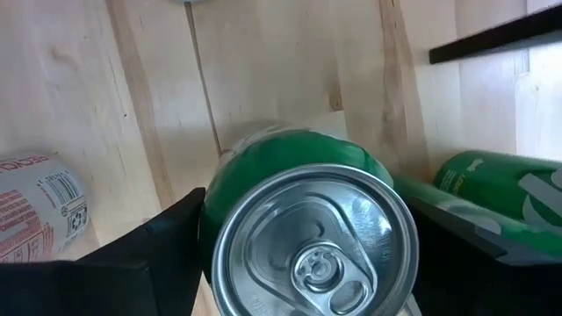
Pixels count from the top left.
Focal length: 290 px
Query: Tell the distance of the fingers tips to the green Sprite can at column 307, row 220. Use inches. Digits only.
Result: 1.4
